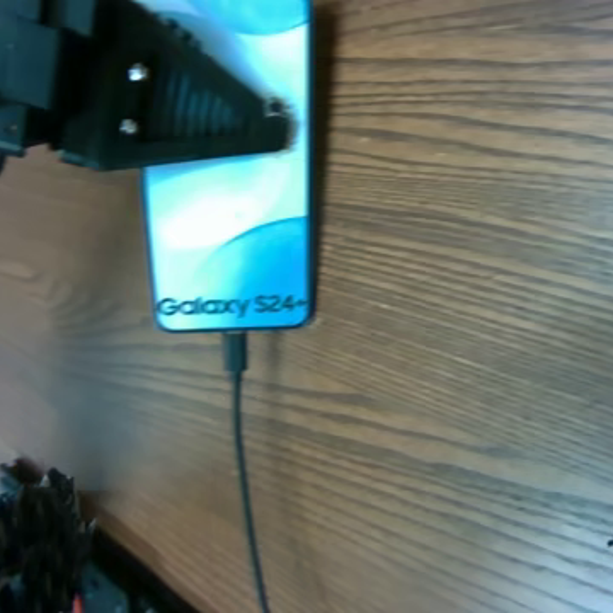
Q1. Can you tell how far the phone is from the camera?
A. 46 cm B. 8 cm C. 26 cm D. 15 cm
A1. C

Q2. If I wanted my jaws lined up with the phone, how far would I slide sideways?
A. 6 cm left B. 6 cm right
A2. A

